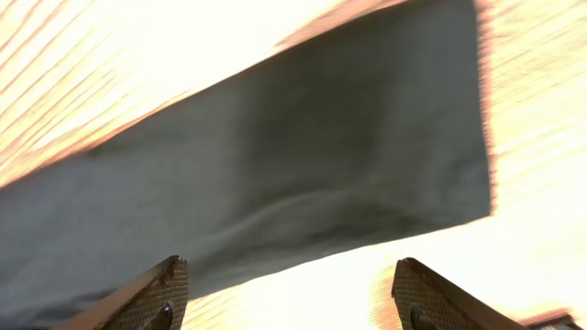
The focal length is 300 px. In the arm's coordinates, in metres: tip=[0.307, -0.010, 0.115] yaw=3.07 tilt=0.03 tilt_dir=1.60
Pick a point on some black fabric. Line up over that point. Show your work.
Black fabric: at (316, 160)
Going straight down, the gripper lands at: (291, 135)
Gap right in the picture ≈ 0.018 m
Gap up in the picture ≈ -0.019 m
Picture right, in the arm's axes = (cos(yaw), sin(yaw)) = (cos(3.07), sin(3.07)) = (-0.997, 0.072)
Picture up, in the arm's axes = (-sin(yaw), cos(yaw)) = (-0.072, -0.997)
Move = gap right × picture right + gap up × picture up = 0.018 × (-0.997, 0.072) + (-0.019) × (-0.072, -0.997) = (-0.017, 0.020) m
New position = tip + move = (0.307, -0.010) + (-0.017, 0.020) = (0.290, 0.010) m
Length of the move = √((-0.017)² + 0.020²) = 0.026 m
Lined up to begin with (within 0.02 m)? 0.026 ≥ 0.02, so no
